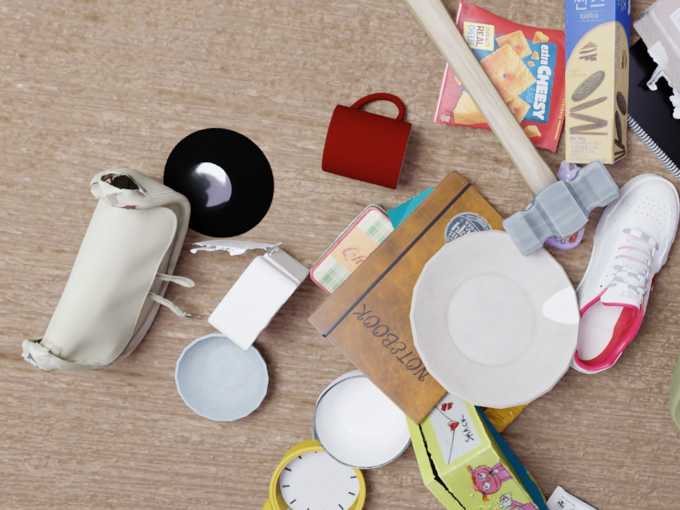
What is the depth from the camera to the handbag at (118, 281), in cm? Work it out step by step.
Opposite edges: (137, 170), (51, 371)
Real size parallel to the image plane ~ 22.5 cm
Size in pixels = sqrt((137 - 51)**2 + (371 - 170)**2) = 219 px
Focal length ~ 730 px
Depth = focal length * real size / size in pixels = 730 * 22.5 / 219 = 75.0 cm
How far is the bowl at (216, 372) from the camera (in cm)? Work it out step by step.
Opposite edges: (174, 377), (268, 377)
Real size parallel to the image plane ~ 11.0 cm
Size in pixels = 268 - 174 = 94 px
Depth = focal length * real size / size in pixels = 730 * 11.0 / 94 = 85.4 cm
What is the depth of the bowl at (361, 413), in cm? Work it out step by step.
Opposite edges: (323, 391), (394, 460)
Real size parallel to the image plane ~ 11.6 cm
Size in pixels = sqrt((394 - 323)**2 + (460 - 391)**2) = 99 px
Depth = focal length * real size / size in pixels = 730 * 11.6 / 99 = 85.5 cm
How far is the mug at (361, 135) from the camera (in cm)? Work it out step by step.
Opposite edges: (382, 92), (359, 180)
Real size parallel to the image plane ~ 9.9 cm
Size in pixels = sqrt((382 - 359)**2 + (180 - 92)**2) = 91 px
Depth = focal length * real size / size in pixels = 730 * 9.9 / 91 = 79.4 cm
